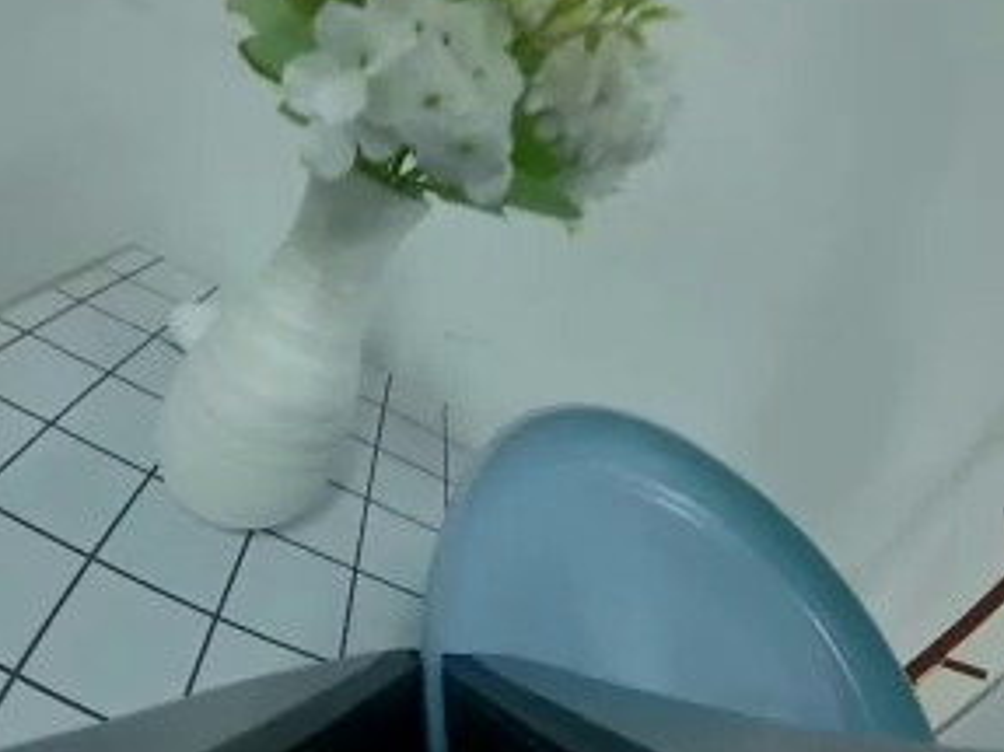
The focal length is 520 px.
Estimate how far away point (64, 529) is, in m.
0.221
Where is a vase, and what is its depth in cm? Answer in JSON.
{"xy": [278, 393], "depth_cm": 23.8}
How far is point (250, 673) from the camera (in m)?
0.220
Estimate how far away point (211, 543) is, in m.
0.267
